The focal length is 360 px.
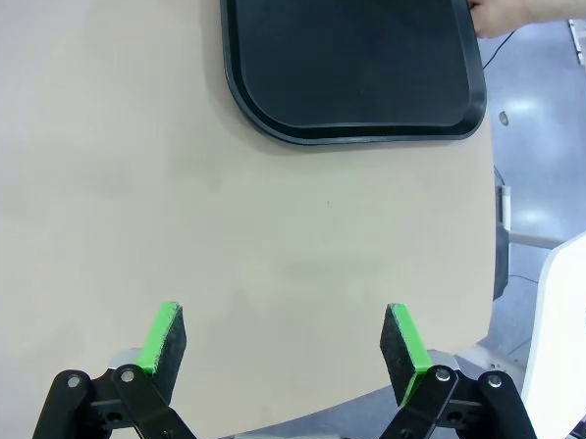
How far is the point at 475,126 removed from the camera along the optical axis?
32.2 centimetres

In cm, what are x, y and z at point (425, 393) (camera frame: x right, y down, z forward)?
(3.6, 4.6, 8.2)

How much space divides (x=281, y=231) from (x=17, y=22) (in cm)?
27.8

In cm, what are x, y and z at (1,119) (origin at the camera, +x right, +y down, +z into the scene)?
(-21.4, -7.5, 18.9)

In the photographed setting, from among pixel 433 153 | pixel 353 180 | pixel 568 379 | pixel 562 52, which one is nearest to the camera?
pixel 353 180

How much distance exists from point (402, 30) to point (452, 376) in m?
0.309

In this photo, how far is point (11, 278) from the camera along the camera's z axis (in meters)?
0.202

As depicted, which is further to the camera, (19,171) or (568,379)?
(568,379)

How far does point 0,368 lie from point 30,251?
111 mm

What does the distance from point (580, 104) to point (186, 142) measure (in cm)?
298.7

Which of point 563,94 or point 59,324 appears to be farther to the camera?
point 563,94

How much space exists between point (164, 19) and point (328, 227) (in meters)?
0.211

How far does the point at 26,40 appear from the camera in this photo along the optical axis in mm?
188

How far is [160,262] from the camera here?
0.244 m

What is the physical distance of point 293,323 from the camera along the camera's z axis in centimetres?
28.6

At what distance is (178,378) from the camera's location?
255 millimetres

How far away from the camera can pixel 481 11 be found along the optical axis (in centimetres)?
35.5

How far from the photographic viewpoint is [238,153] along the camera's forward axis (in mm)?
256

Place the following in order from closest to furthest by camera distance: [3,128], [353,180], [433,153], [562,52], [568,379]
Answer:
[3,128] → [353,180] → [433,153] → [568,379] → [562,52]

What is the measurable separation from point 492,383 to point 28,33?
0.337 m

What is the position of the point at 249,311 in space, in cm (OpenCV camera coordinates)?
(-3.4, 7.2, 27.1)

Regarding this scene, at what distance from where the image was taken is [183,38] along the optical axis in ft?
0.762

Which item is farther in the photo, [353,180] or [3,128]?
[353,180]
